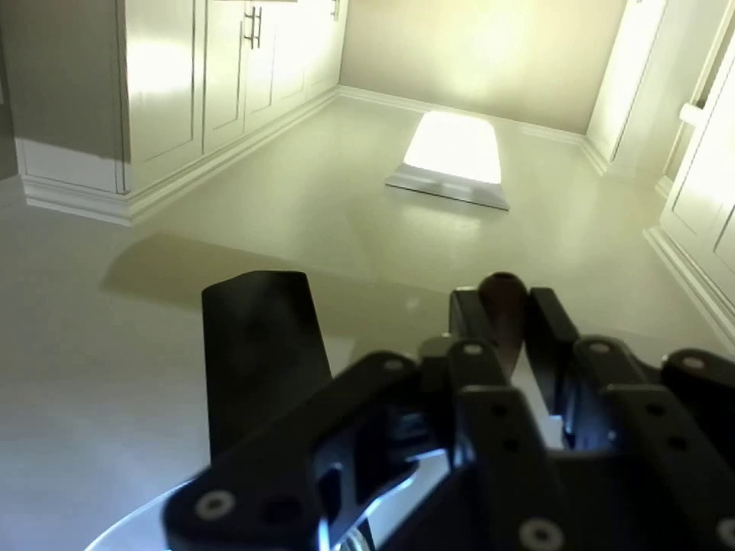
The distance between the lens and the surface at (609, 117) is 3.38m.
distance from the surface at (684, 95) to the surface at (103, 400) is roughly 3.19m
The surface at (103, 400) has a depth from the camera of 0.99m.
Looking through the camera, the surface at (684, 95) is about 2.97m away.
